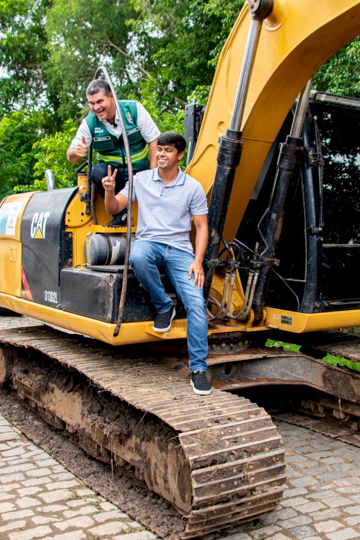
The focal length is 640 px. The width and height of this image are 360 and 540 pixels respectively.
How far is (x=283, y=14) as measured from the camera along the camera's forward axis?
12.1 feet

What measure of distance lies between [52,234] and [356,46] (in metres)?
5.28

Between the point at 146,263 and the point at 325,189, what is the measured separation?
1.48 metres

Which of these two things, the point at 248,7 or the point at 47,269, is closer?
the point at 248,7

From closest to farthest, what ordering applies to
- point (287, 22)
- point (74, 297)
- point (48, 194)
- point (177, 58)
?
point (287, 22)
point (74, 297)
point (48, 194)
point (177, 58)

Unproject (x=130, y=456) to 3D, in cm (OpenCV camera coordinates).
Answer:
(-31, 117, 403)

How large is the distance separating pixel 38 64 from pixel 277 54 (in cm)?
2887

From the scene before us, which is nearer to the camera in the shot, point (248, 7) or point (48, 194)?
point (248, 7)

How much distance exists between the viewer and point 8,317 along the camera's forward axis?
1195cm

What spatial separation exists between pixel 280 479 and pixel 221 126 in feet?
7.62

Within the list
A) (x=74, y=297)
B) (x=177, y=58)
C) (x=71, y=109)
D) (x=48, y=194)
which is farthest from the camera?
(x=71, y=109)

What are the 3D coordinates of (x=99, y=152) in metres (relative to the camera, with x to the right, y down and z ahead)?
(-0.59, -0.87, 4.74)

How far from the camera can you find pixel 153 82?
20.3 meters

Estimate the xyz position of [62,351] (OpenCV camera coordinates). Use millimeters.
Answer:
(-893, 618, 4878)

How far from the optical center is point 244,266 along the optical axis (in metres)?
4.68

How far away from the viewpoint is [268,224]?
4.51 metres

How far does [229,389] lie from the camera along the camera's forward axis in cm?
434

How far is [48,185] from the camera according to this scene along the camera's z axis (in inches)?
232

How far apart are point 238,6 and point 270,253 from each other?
902 centimetres

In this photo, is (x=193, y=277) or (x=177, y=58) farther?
(x=177, y=58)

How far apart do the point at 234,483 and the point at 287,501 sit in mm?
816

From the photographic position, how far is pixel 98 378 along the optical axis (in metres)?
4.02

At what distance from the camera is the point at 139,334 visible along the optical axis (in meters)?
4.14
